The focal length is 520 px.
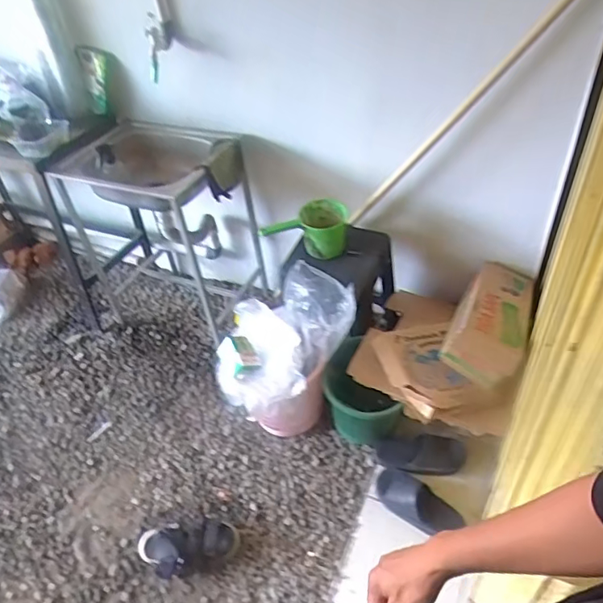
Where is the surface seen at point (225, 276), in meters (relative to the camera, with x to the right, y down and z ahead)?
(-0.311, -0.101, 2.126)

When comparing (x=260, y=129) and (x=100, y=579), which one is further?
(x=260, y=129)

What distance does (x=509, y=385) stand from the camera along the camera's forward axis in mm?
1272

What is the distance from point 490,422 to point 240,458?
734 millimetres

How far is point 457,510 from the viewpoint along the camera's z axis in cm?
141.0

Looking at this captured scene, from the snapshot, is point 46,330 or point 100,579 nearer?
point 100,579

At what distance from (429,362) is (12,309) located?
1626 millimetres

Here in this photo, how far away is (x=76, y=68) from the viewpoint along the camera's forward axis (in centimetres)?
165.8

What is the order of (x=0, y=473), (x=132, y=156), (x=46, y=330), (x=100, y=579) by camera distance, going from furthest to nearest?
(x=46, y=330) → (x=132, y=156) → (x=0, y=473) → (x=100, y=579)

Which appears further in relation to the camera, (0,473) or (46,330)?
(46,330)

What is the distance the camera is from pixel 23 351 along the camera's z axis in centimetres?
193.6

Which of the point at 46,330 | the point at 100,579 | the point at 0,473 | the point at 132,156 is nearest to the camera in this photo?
the point at 100,579

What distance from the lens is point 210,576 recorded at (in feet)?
4.453

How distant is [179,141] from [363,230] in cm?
66.0

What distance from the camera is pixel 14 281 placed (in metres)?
2.111

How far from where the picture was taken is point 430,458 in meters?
1.488

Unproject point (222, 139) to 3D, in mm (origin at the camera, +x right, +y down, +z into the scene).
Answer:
(-248, -505, 1626)

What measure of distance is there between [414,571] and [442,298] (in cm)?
138.9

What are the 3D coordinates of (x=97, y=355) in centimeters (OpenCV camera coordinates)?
(-73.8, 19.4, 187.8)

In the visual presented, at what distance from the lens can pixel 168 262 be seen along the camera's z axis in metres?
2.187

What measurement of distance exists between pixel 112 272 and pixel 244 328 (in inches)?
38.69

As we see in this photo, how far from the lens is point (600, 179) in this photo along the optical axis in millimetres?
1057

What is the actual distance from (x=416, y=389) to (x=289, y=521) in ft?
1.670
